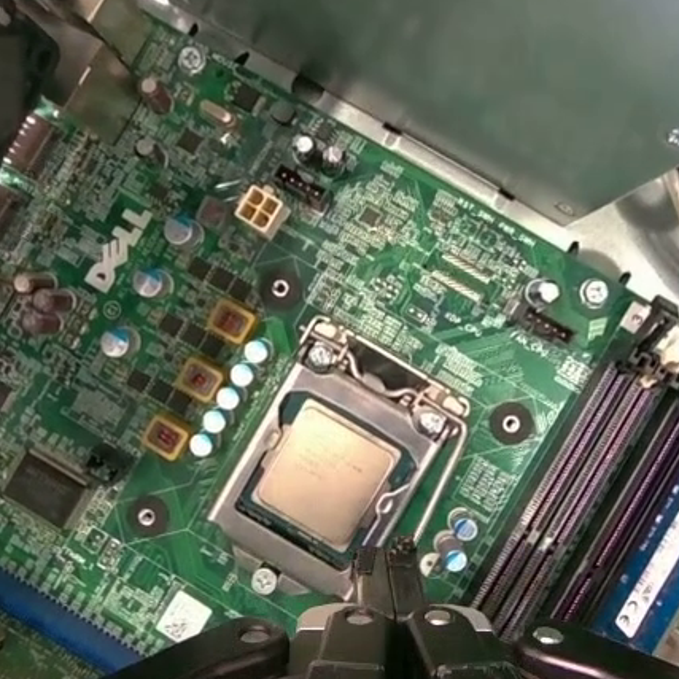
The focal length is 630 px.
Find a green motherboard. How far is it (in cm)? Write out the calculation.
Pixel: (175, 267)
Edge pixels: (101, 626), (375, 144)
Size in the image = √((375 - 101)² + (626 - 144)²) = 554 px
Actual size ≈ 15.9 cm
Depth = focal length × actual size / size in the image = 630 × 15.9 / 554 = 18.1 cm
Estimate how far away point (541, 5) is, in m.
0.10
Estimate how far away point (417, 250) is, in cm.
17.9
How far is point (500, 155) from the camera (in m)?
0.17
